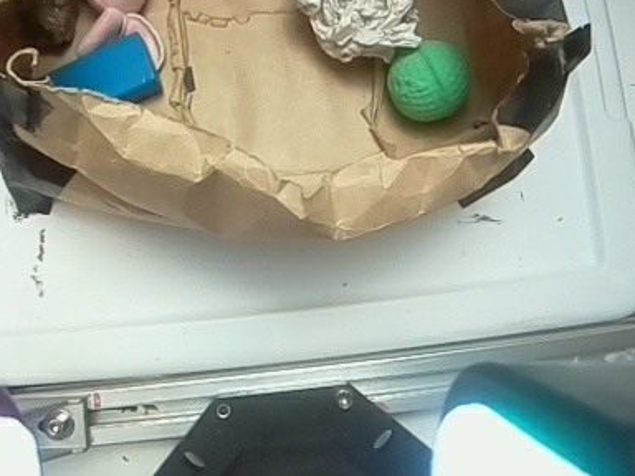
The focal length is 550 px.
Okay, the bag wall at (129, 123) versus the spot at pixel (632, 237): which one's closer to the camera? the bag wall at (129, 123)
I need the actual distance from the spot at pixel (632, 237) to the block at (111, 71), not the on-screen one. 27.6 centimeters
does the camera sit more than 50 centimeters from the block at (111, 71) no
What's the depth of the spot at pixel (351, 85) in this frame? 28.0 centimeters
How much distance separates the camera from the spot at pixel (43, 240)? 25.6 centimeters
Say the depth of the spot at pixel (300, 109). 27.6 centimeters
